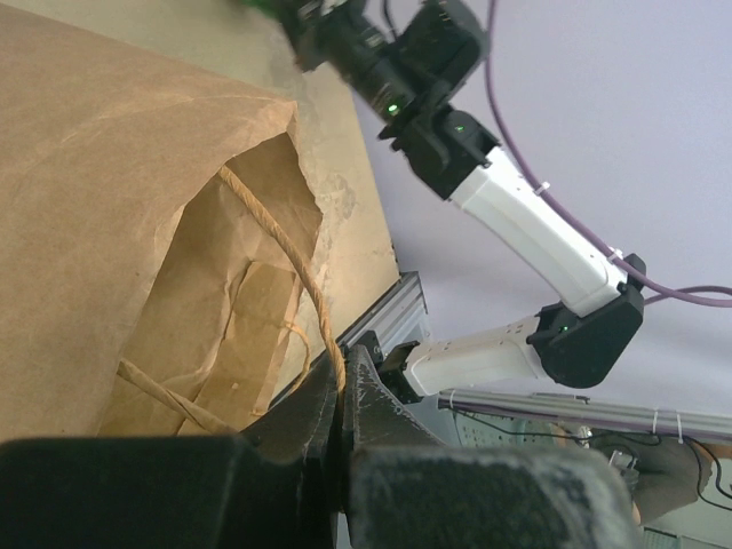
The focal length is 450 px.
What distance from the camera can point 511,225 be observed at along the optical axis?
430 mm

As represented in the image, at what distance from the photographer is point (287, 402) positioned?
9.5 cm

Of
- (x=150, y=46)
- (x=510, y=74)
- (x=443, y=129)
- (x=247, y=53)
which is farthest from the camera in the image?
(x=510, y=74)

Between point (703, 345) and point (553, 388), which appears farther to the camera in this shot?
point (553, 388)

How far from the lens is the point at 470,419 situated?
100.7 cm

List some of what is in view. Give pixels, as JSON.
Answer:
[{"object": "paper bag", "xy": [127, 195]}]

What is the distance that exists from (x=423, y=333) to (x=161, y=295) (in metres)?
0.68

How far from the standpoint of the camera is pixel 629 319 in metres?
0.41

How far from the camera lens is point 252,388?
0.32 meters

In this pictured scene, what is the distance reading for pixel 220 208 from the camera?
32.9 centimetres

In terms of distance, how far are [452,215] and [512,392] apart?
1.306 ft

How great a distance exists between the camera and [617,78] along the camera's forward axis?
610 millimetres

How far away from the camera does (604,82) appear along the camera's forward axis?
619mm

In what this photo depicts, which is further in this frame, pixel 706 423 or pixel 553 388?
pixel 553 388

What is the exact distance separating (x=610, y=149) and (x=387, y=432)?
703 mm

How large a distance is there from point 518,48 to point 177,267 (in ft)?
1.93

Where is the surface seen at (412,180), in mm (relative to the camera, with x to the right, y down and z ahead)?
(76, -184, 834)

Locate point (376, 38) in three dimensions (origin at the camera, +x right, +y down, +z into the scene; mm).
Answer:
(5, -224, 412)
